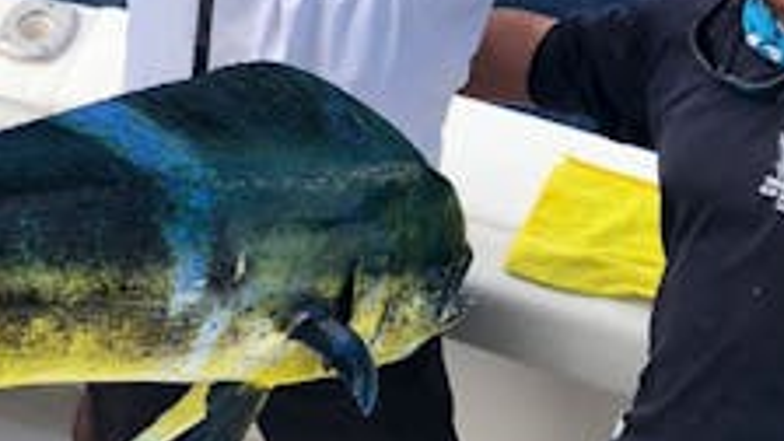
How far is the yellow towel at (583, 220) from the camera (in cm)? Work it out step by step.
Edges: (519, 225), (662, 269)
True span ≈ 25.8 cm
Apparent span = √((662 - 519)² + (269 - 225)²) = 150 px
Focal length ≈ 1780 px
Depth = focal length × true span / apparent span = 1780 × 25.8 / 150 = 306.2 cm
